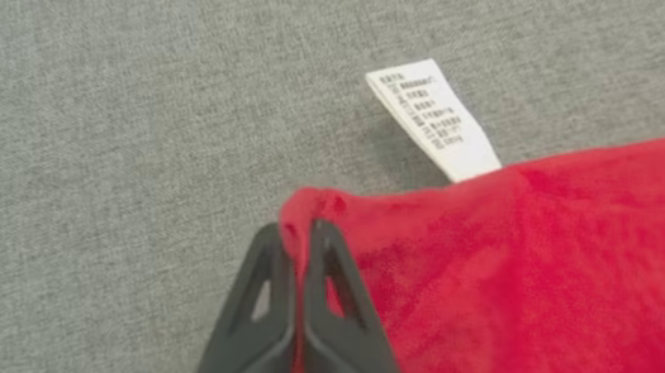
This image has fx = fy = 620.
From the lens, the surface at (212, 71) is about 172 mm away.
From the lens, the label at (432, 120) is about 154 mm away.
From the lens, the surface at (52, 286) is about 149 mm away.
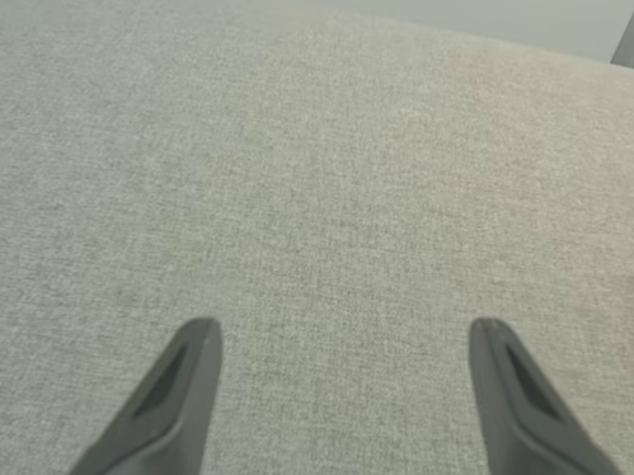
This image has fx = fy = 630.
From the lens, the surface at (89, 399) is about 174 mm away.
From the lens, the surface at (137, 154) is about 262 mm away.
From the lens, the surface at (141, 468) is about 74 mm away.
